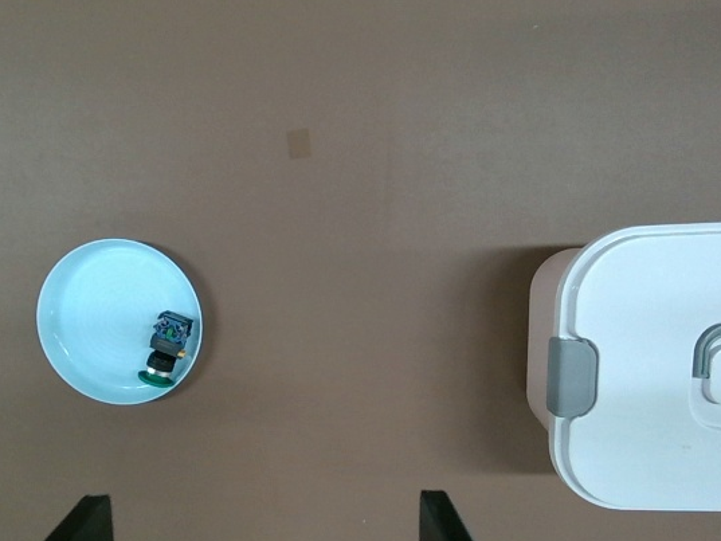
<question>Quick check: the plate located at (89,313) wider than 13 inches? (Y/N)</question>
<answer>N</answer>
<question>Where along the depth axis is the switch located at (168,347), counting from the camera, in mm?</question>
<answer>The switch located at (168,347) sits about 556 millimetres away.</answer>
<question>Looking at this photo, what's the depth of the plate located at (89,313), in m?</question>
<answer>Maybe 0.586 metres.</answer>
